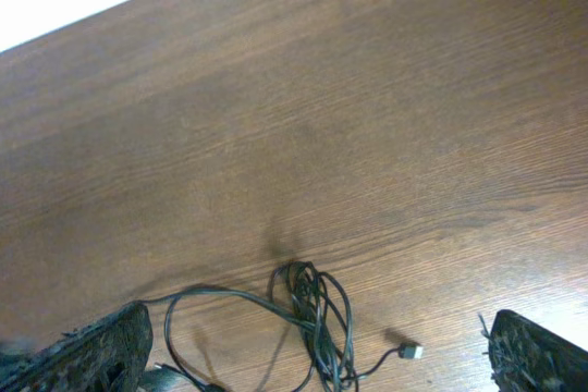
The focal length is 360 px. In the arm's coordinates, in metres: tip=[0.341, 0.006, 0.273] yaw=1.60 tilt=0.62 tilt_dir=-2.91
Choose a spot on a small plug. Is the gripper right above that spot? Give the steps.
Small plug: at (409, 348)
Going straight down, the gripper lands at: (361, 276)
Offset right in the image ≈ 0.048 m
Offset up in the image ≈ -0.070 m
Image right, in the arm's axes = (cos(yaw), sin(yaw)) = (cos(1.60), sin(1.60)) = (-0.029, 1.000)
Image up, in the arm's axes = (-sin(yaw), cos(yaw)) = (-1.000, -0.029)
Move = offset right · image right + offset up · image up = 0.048 · (-0.029, 1.000) + (-0.070) · (-1.000, -0.029) = (0.069, 0.050) m
Goal = tip + move = (0.341, 0.006) + (0.069, 0.050) = (0.410, 0.056) m
Distance to move = √(0.069² + 0.050²) = 0.085 m
Lined up (within 0.02 m)? 0.085 ≥ 0.02, so no
